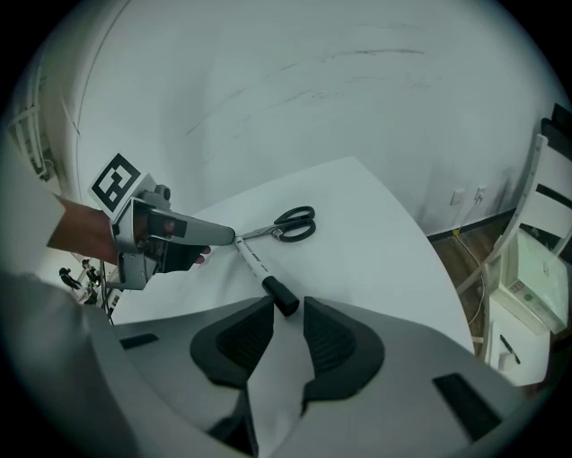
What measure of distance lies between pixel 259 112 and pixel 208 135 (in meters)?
0.243

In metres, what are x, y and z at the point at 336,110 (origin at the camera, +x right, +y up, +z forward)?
(0.174, 0.413, 0.370)

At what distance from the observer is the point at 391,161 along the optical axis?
1.433 ft

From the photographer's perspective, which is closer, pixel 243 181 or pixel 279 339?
pixel 279 339

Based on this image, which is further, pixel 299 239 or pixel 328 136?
pixel 328 136

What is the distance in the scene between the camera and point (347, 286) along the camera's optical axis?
106 mm

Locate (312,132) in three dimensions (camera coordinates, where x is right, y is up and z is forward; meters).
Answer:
(0.095, 0.356, 0.434)

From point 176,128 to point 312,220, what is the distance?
30.08 inches

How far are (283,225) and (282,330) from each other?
5.02 inches

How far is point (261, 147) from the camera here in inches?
19.46

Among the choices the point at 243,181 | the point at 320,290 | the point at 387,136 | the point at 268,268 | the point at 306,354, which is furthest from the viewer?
the point at 243,181

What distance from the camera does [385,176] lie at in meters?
0.479

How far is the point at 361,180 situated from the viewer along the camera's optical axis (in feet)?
0.687

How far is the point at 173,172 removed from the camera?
611 millimetres

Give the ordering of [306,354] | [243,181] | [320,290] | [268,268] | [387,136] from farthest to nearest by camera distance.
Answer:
[243,181], [387,136], [268,268], [320,290], [306,354]

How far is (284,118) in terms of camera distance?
414 mm

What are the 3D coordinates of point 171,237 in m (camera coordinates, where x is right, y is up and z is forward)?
(-0.125, -0.009, 0.124)

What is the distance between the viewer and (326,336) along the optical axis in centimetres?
6.8

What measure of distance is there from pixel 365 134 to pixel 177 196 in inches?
41.12

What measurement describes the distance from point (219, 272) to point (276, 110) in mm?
539

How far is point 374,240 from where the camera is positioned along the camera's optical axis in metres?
0.125

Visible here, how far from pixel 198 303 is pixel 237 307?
12.7cm

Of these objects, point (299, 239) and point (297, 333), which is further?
point (299, 239)
